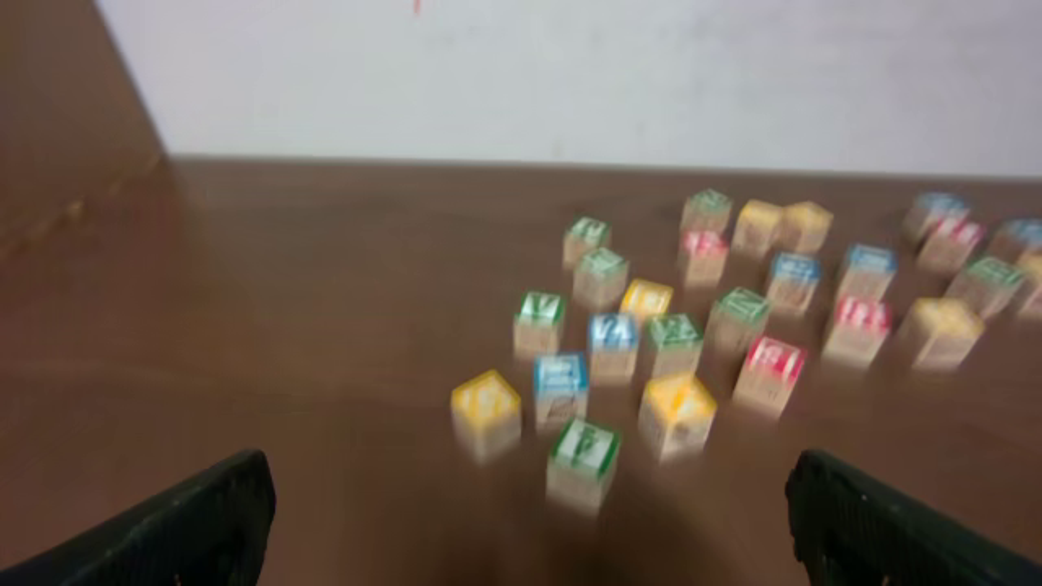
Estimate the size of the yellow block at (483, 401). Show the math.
Real span ≈ 3.4 cm
Edges: (458, 414), (512, 387)
Span in the image = √((512 − 458)² + (414 − 387)²) = 60 px
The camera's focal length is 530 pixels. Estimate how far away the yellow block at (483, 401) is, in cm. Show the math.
Distance from the camera = focal length × real span / span in the image = 530 × 3.4 / 60 = 30.0 cm
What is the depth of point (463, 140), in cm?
60.4
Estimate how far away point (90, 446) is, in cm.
31.4
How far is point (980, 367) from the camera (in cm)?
34.8
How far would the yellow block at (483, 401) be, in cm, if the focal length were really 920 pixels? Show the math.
Distance from the camera = focal length × real span / span in the image = 920 × 3.4 / 60 = 52.1 cm
